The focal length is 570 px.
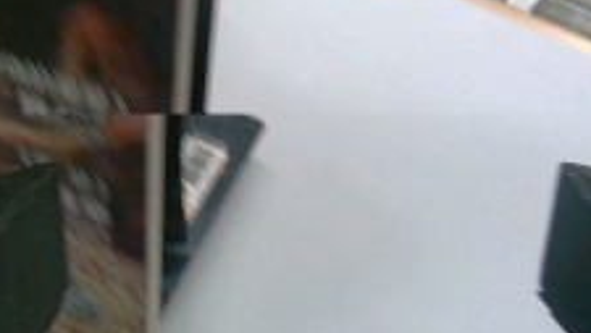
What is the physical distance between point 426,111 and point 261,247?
0.448ft

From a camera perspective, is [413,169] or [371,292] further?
[413,169]

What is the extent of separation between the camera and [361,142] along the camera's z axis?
31.4 centimetres

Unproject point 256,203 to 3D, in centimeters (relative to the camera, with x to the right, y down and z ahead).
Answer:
(-2.0, 1.8, 27.9)

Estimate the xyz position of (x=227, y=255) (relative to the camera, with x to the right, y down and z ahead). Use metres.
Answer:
(-0.031, 0.040, 0.258)

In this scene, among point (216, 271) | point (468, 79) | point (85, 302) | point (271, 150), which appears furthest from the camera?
point (468, 79)

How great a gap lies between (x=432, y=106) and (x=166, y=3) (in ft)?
0.879

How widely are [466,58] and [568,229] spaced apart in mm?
301

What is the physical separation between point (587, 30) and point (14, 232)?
1.794 m

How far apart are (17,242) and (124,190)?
5.2 centimetres

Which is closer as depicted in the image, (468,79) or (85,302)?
(85,302)

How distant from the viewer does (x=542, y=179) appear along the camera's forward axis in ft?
1.039

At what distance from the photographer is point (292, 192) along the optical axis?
28.6cm

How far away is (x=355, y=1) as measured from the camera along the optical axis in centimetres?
39.7

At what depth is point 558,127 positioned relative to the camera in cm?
34.4

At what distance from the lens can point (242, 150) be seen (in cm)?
26.5

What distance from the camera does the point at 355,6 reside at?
394 mm

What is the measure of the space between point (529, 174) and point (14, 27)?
279mm

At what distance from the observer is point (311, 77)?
0.341m

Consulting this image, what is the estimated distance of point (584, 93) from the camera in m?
0.368

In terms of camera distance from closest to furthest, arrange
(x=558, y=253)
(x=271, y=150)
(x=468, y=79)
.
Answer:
(x=558, y=253) → (x=271, y=150) → (x=468, y=79)

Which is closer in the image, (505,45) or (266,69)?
(266,69)

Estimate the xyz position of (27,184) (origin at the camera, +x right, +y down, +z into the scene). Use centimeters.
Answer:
(-4.1, 0.3, 8.4)
